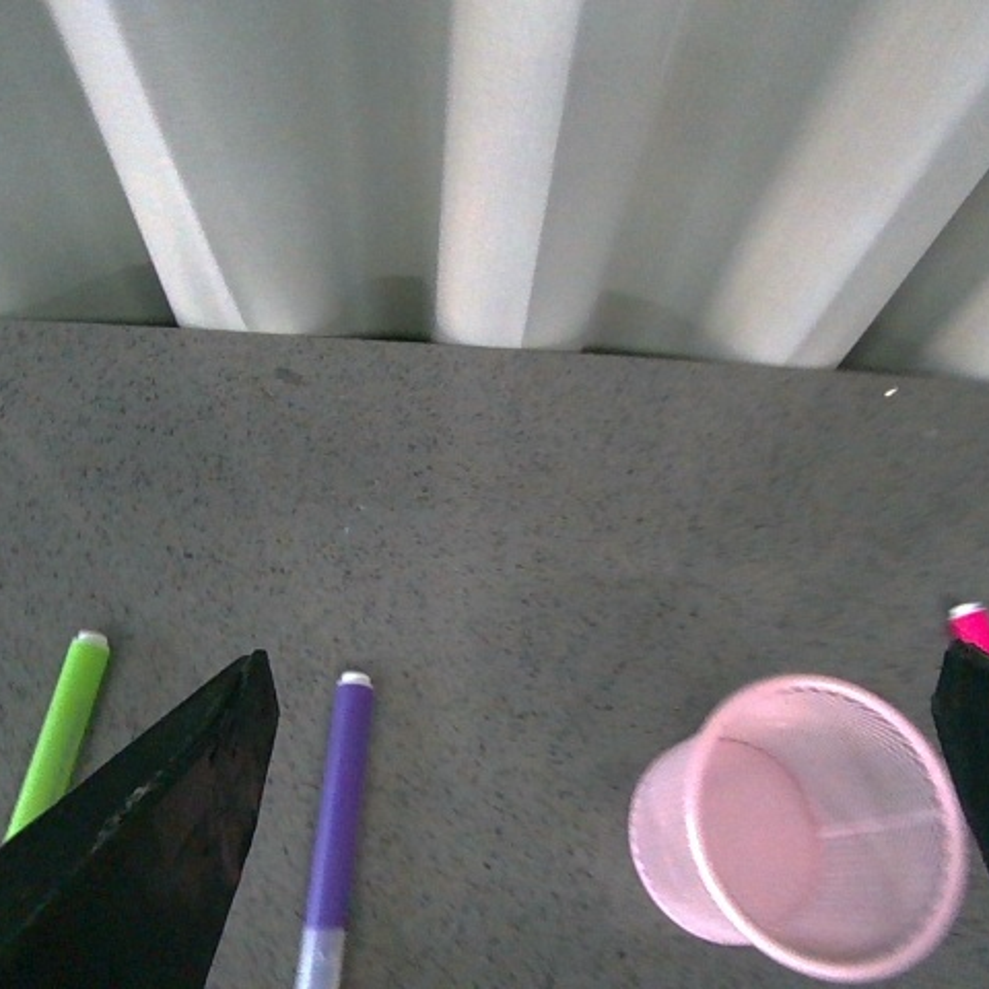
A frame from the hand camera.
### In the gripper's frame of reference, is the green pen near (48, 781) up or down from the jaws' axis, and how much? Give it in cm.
18 cm down.

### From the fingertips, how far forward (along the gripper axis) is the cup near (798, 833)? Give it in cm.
About 13 cm.

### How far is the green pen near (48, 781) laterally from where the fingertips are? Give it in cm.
19 cm to the left.

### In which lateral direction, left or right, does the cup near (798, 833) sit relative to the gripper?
Right.

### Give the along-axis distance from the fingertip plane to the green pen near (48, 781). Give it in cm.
About 14 cm.

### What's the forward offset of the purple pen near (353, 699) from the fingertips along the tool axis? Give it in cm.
About 18 cm.

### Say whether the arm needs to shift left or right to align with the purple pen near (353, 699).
Left.

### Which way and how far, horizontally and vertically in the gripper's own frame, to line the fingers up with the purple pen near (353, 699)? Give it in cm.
8 cm to the left, then 17 cm down.

